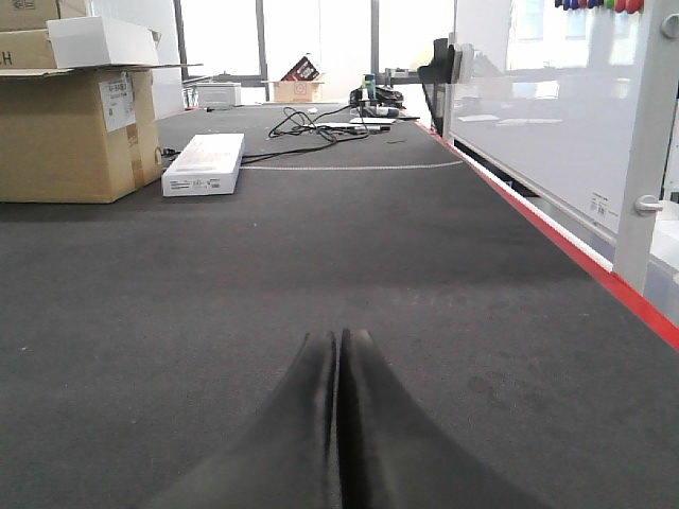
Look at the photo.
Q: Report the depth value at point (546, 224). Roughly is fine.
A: 85 cm.
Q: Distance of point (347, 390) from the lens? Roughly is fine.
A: 10 cm.
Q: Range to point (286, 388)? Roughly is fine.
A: 10 cm.
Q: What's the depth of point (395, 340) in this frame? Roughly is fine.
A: 51 cm.
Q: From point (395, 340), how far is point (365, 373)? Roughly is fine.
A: 42 cm.
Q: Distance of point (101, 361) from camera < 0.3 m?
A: No.
